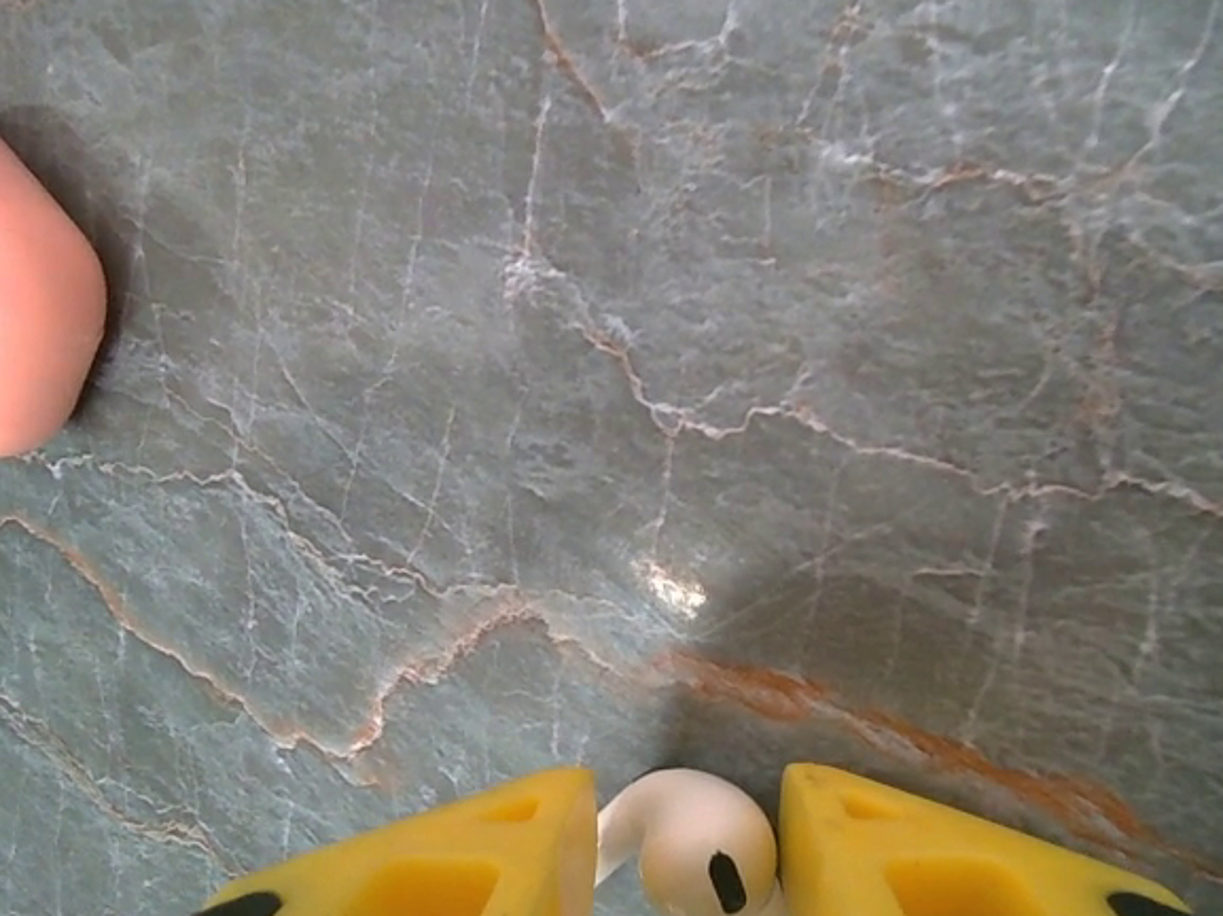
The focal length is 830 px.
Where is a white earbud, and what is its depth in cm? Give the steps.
Position in the image: (704, 864)
Endpoints: (664, 915), (753, 802)
Apparent size = sqrt((753 - 664)**2 + (915 - 802)**2) = 144 px
Physical size ~ 1.5 cm
Depth = focal length * physical size / apparent size = 830 * 1.5 / 144 = 8.6 cm
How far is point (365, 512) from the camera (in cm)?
11.6
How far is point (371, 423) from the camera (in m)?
0.113
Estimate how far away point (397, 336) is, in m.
0.108
